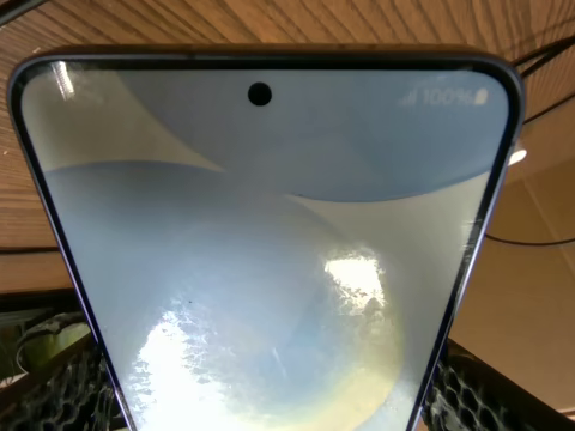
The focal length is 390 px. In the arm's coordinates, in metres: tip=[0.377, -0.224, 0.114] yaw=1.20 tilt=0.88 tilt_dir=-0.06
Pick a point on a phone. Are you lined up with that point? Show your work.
Phone: pixel (268, 181)
Going straight down, the gripper lands at: (272, 353)
Error right in the image: about 0.009 m
Error up in the image: about 0.039 m
Image right, in the arm's axes = (cos(yaw), sin(yaw)) = (cos(1.20), sin(1.20)) = (0.362, 0.932)
Image up, in the arm's axes = (-sin(yaw), cos(yaw)) = (-0.932, 0.362)
Move = error right * image right + error up * image up = 0.009 * (0.362, 0.932) + 0.039 * (-0.932, 0.362) = (-0.033, 0.023) m
Goal = tip + move = (0.377, -0.224) + (-0.033, 0.023) = (0.344, -0.201) m
Distance to move = sqrt((-0.033)^2 + 0.023^2) = 0.040 m
Lined up (within 0.02 m)? 0.040 >= 0.02, so no
